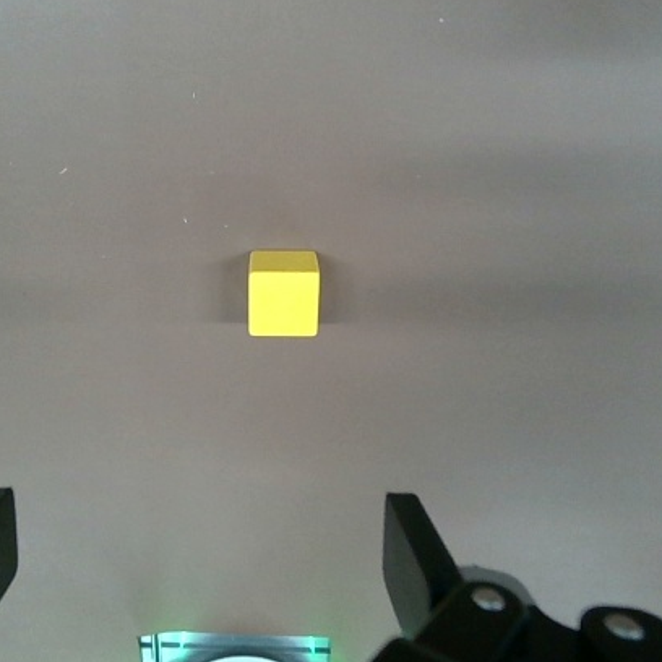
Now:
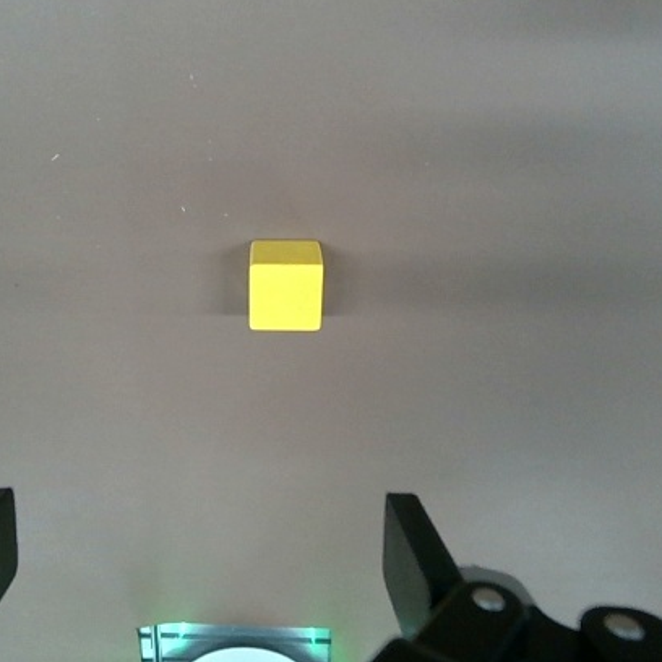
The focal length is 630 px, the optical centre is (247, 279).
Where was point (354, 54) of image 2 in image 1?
[348, 73]
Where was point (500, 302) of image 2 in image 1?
[491, 310]
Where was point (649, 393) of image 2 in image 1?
[638, 398]
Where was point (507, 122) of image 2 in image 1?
[493, 136]
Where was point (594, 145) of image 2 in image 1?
[577, 158]
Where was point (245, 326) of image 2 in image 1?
[245, 333]
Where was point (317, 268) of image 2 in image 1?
[313, 276]
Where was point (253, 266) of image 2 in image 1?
[253, 274]
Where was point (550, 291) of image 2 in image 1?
[539, 298]
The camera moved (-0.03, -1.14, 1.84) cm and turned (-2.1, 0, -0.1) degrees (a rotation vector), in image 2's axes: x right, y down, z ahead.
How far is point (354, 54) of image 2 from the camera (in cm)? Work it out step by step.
Match in image 1: (348, 73)
Lens distortion: small
With the camera's turn undone = (348, 73) rotated by (2.1, 0, 0.1) degrees = (350, 47)
Parallax in y = 47 - 54 = -7 px, too small to triangulate
Estimated depth ≈ 40.7 cm
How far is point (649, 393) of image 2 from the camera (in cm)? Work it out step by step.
Match in image 1: (638, 398)
Lens distortion: small
With the camera's turn undone = (638, 398) rotated by (2.1, 0, 0.1) degrees = (635, 375)
Parallax in y = 375 - 393 = -18 px
Pixels from centre = 375 - 279 = 96 px
Depth = (focal length * move down - pixels from centre * move ahead) / parallax = (630 * (-1.14) - 96 * 1.84) / (-18) = (-718.2 - 176.64) / (-18) = -894.84 / (-18) = 49.7 cm
